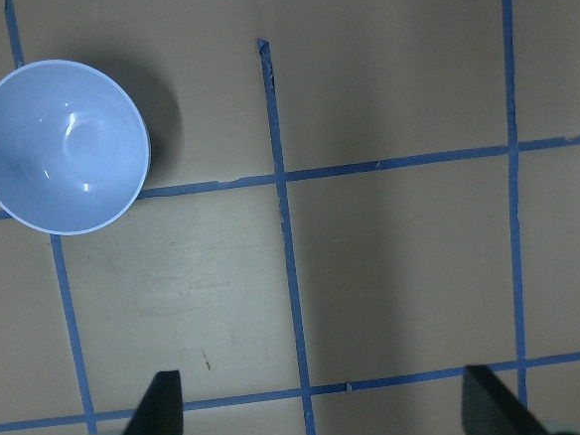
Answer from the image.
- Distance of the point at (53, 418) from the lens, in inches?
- 19.7 in
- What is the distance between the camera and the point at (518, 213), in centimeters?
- 47.7 cm
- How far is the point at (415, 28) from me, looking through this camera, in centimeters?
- 44.5 cm
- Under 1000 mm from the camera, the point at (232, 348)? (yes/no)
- yes
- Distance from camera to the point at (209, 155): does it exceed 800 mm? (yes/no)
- no
